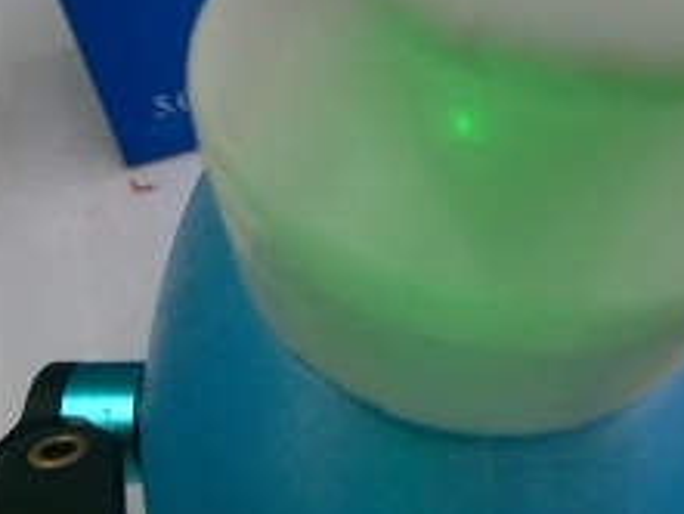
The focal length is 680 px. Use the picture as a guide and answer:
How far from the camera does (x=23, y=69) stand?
1.085 feet

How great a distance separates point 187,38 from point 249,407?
21.0 centimetres

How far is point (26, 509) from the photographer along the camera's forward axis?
66 mm

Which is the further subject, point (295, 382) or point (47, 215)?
point (47, 215)

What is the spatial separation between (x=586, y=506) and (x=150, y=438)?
0.05 metres

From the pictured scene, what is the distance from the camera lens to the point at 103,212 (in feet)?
0.92

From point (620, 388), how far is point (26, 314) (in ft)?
0.77

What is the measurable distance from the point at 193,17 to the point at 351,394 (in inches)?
8.29

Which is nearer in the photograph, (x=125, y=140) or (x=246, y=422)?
(x=246, y=422)

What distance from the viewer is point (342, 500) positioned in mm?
63

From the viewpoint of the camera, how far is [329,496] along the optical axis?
2.51 inches

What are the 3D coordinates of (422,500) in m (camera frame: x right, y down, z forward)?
(0.008, 0.023, 0.063)

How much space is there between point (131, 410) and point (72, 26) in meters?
0.19

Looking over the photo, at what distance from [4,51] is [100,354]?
0.19m

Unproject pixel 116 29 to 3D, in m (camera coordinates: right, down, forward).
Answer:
(-0.079, -0.080, 0.239)

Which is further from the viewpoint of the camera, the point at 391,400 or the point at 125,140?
the point at 125,140

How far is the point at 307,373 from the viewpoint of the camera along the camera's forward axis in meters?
0.07

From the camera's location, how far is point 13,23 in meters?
0.35

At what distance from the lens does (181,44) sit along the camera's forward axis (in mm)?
253

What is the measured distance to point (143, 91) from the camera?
263 millimetres

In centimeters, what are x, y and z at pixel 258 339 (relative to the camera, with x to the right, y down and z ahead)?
(-1.0, 0.9, 7.7)
